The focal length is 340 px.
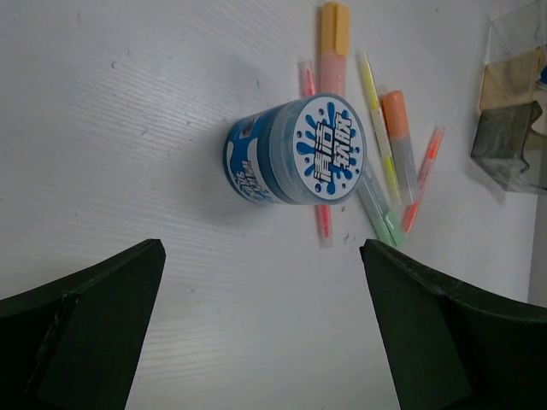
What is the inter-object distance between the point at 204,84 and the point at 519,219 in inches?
24.28

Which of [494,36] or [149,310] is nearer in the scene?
[149,310]

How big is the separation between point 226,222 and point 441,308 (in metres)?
0.165

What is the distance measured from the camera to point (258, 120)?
0.651 ft

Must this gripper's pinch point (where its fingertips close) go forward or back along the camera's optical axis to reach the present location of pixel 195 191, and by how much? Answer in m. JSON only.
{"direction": "forward", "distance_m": 0.064}

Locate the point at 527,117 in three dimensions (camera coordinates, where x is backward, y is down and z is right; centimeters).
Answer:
(-41.3, -11.6, 31.5)

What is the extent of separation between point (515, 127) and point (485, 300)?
1.466 feet

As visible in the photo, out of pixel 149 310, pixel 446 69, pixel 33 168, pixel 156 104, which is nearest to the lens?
pixel 149 310

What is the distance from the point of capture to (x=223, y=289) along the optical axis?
8.99 inches

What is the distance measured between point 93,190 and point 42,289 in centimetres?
9.9

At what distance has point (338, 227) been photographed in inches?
11.70

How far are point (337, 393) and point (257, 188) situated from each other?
0.717 feet

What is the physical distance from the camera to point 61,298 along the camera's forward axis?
81mm

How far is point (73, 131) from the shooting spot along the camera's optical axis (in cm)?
17.1

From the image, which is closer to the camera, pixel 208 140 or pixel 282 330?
pixel 208 140

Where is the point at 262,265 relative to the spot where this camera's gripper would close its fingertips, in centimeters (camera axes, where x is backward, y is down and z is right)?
(-9.8, 2.5, -0.4)

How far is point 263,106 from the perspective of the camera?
0.243 meters

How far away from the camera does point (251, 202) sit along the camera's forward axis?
239mm

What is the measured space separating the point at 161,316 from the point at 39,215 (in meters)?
0.087

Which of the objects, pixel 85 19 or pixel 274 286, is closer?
pixel 85 19

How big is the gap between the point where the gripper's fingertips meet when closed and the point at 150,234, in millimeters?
83

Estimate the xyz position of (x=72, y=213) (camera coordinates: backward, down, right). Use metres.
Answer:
(-0.172, 0.002, -0.106)

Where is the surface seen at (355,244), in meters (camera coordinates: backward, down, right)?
(-0.312, 0.033, 0.074)

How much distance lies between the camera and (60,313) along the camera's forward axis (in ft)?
0.259

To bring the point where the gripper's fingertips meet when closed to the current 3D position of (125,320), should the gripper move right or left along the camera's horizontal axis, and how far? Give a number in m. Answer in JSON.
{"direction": "left", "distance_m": 0.045}

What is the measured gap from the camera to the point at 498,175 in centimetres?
49.2

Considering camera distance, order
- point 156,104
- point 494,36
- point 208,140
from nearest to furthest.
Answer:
point 156,104 → point 208,140 → point 494,36
